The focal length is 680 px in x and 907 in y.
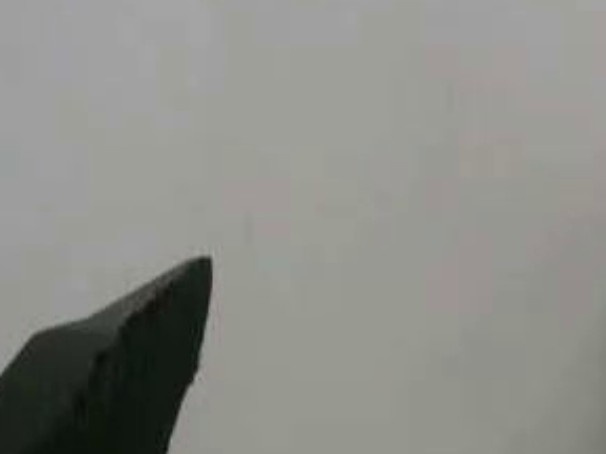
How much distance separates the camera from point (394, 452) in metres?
0.500

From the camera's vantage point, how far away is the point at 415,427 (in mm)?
494

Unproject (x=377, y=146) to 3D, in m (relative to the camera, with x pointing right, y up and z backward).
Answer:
(0.053, 0.041, -0.469)

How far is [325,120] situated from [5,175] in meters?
0.225

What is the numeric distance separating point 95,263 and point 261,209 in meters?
0.124

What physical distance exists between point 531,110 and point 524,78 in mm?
16

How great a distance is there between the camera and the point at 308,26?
0.466 metres

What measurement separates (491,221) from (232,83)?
0.190 m

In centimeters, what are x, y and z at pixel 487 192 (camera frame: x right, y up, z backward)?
(12.8, 1.8, -46.0)

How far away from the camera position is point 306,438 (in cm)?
50.9

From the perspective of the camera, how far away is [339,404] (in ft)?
1.644

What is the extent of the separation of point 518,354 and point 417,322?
0.075 m

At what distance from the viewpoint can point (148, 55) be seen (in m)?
0.487

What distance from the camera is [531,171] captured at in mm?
453

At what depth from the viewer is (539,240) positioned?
458 millimetres

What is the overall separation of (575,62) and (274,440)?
11.62 inches

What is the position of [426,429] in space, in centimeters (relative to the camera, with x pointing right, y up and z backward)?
(9.2, -11.2, -49.3)

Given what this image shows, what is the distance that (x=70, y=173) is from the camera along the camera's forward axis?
1.668 feet
